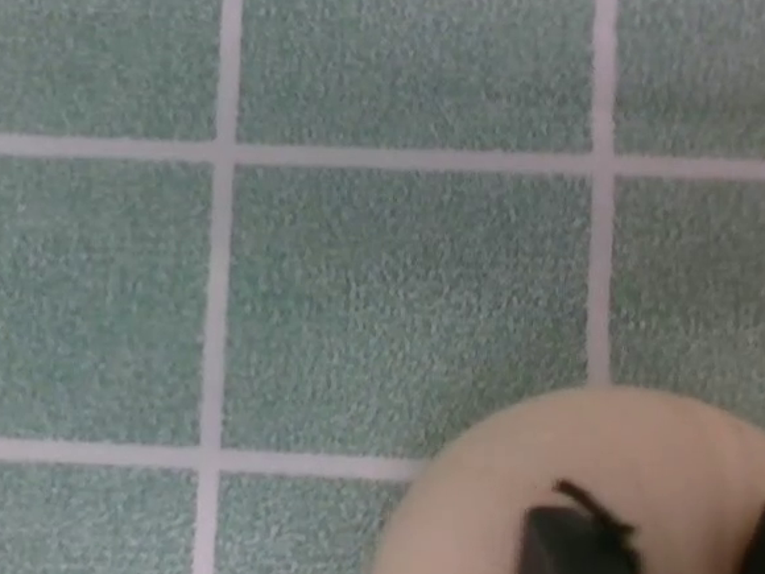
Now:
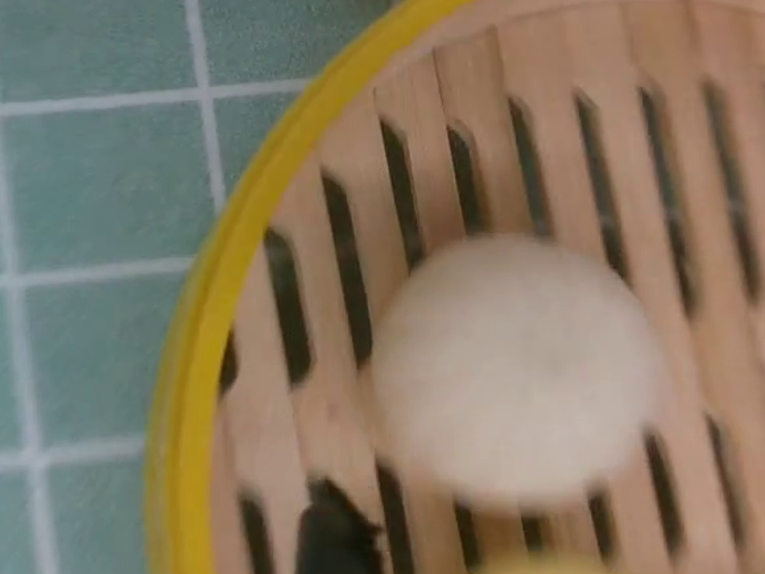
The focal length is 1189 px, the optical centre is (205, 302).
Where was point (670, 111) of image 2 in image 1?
out of view
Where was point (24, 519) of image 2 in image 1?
out of view
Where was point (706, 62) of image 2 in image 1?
out of view
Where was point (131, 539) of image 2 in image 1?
out of view
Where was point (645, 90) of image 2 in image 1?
out of view
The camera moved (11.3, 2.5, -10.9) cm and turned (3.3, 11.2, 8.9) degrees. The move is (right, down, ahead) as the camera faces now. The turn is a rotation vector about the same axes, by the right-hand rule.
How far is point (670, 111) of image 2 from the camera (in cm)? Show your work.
In image 1: out of view, so can't triangulate
Depth by eye ≈ 26.1 cm
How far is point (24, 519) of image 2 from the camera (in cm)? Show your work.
In image 1: out of view, so can't triangulate
Depth by eye ≈ 26.3 cm
